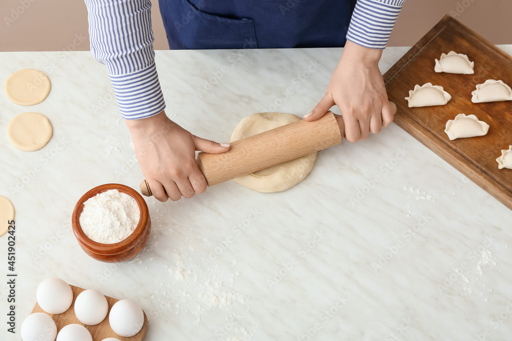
| distance to the raw dough seen at 276,172 minus distance to the wooden bowl seen at 122,246 | 10.8 centimeters. |
| distance to pixel 366,194 minus distance to the white egg seen at 54,296 | 11.9 centimeters. |
| distance to pixel 31,145 minus distance to the cuff of sleeve seen at 139,93 | 11.6 centimeters. |
| range to the dumpling pastry seen at 427,95 | 81.5 centimeters. |
| the wooden rolling pin depth value | 75.6 centimeters. |
| point-to-point distance pixel 406,107–the raw dough seen at 276,172 | 22.4 centimeters. |
